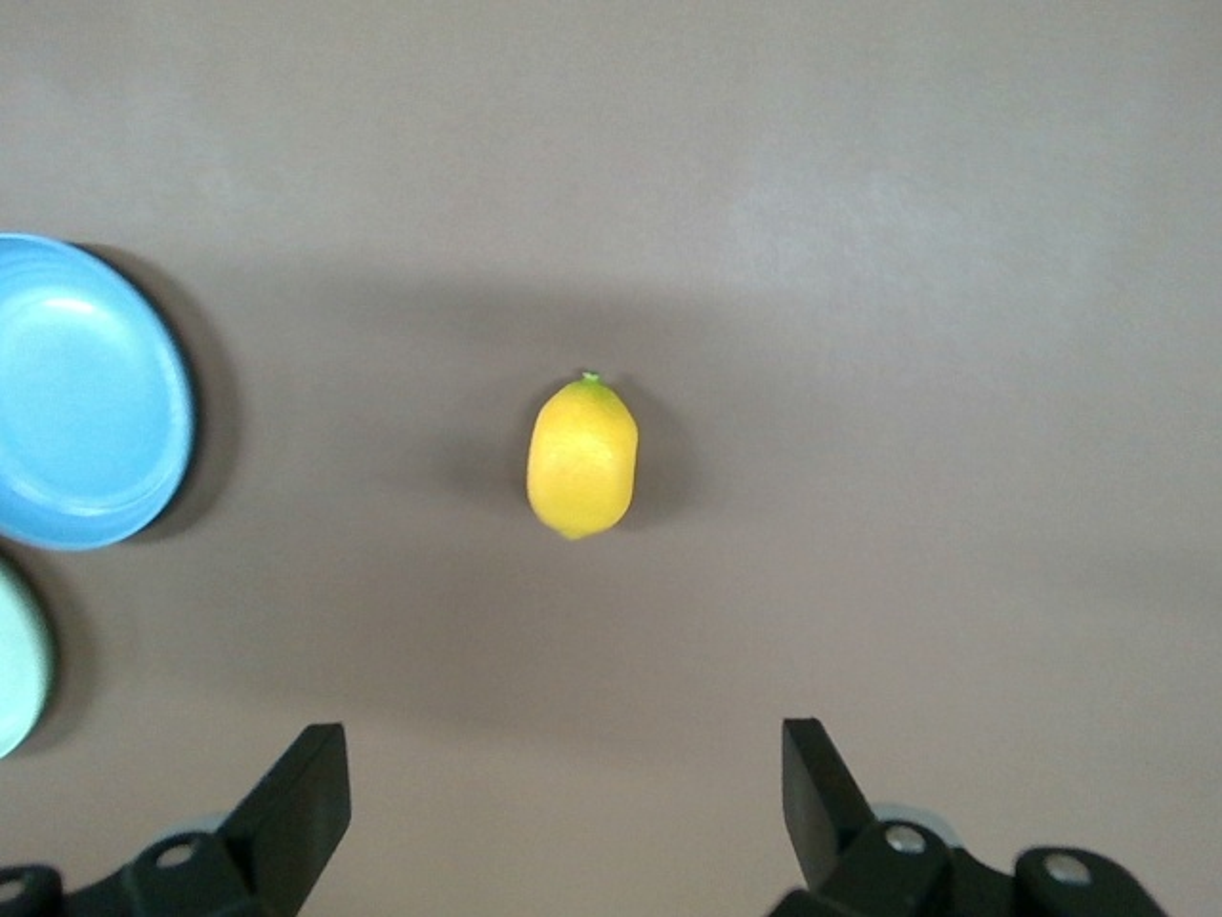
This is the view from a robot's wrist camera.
Input: Looking at this picture, how long is the lemon at 583,444?
Output: approximately 8.7 centimetres
Input: Camera-wise, the blue plate at 96,383 or the lemon at 583,444, which is closer?
Output: the lemon
